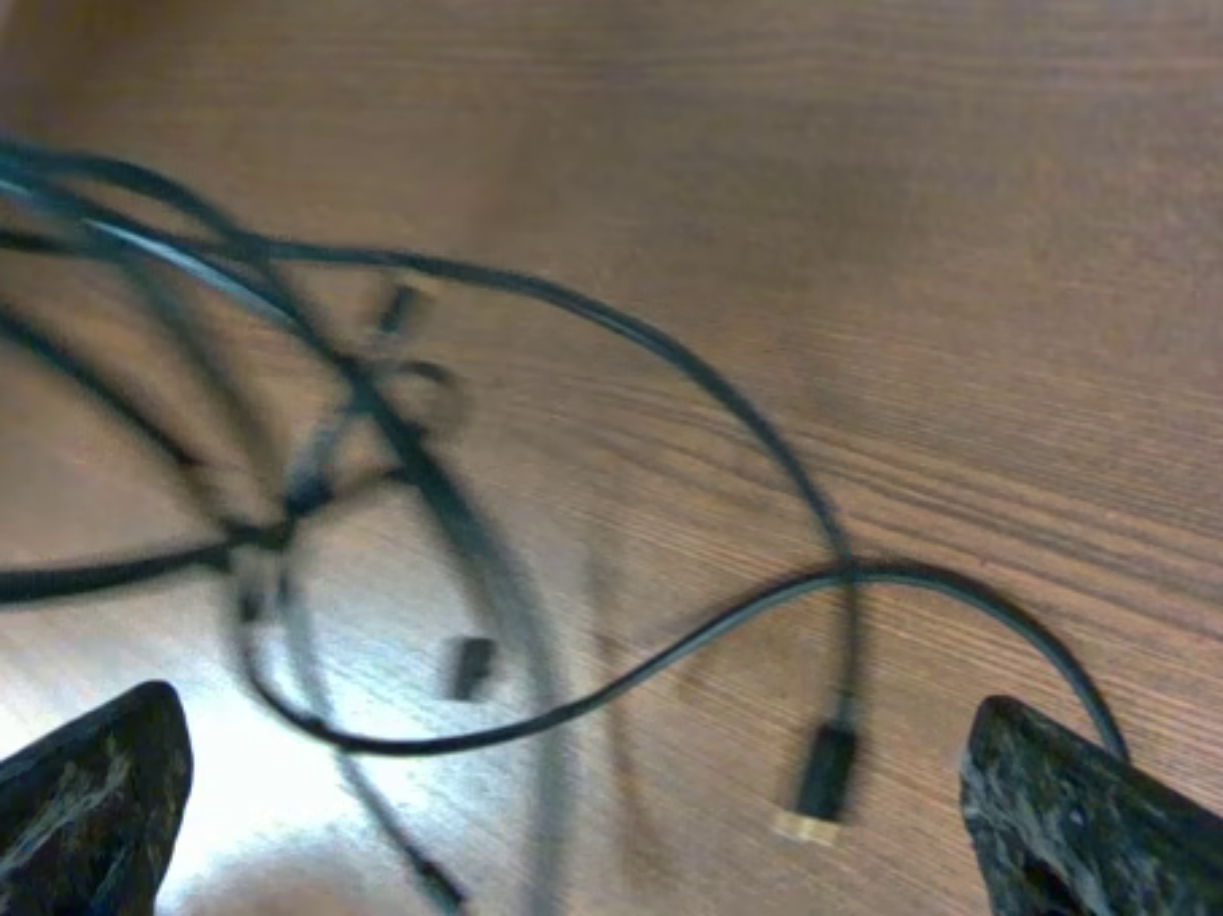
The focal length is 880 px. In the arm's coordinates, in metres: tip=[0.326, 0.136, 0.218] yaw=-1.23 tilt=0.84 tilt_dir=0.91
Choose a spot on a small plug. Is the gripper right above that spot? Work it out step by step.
Small plug: at (812, 823)
Going straight down, the gripper lands at: (951, 685)
Gap right in the picture ≈ -0.049 m
Gap up in the picture ≈ -0.047 m
Picture right, in the arm's axes = (cos(yaw), sin(yaw)) = (cos(-1.23), sin(-1.23)) = (0.334, -0.942)
Picture up, in the arm's axes = (-sin(yaw), cos(yaw)) = (0.942, 0.334)
Move = gap right × picture right + gap up × picture up = -0.049 × (0.334, -0.942) + (-0.047) × (0.942, 0.334) = (-0.061, 0.030) m
Target = tip + move = (0.326, 0.136) + (-0.061, 0.030) = (0.265, 0.166) m
Distance to move = √((-0.061)² + 0.030²) = 0.068 m
Lined up (within 0.02 m)? 0.068 ≥ 0.02, so no
